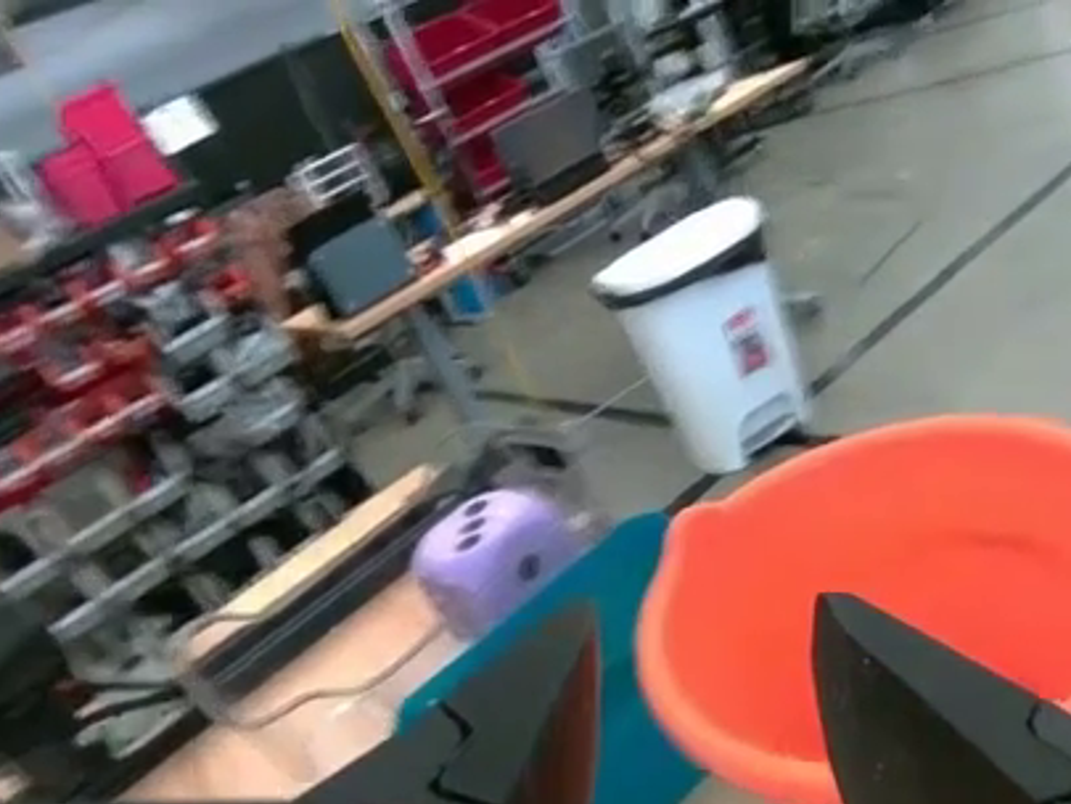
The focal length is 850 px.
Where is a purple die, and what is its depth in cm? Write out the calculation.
Pixel: (501, 543)
Edge pixels: (434, 601), (552, 503)
Span in pixels = √((552 − 434)² + (601 − 503)²) = 153 px
Real span ≈ 9.5 cm
Depth = focal length × real span ÷ span in pixels = 850 × 9.5 ÷ 153 = 52.8 cm
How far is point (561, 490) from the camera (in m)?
0.574
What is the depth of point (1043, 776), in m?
0.060
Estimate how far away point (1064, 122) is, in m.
3.516
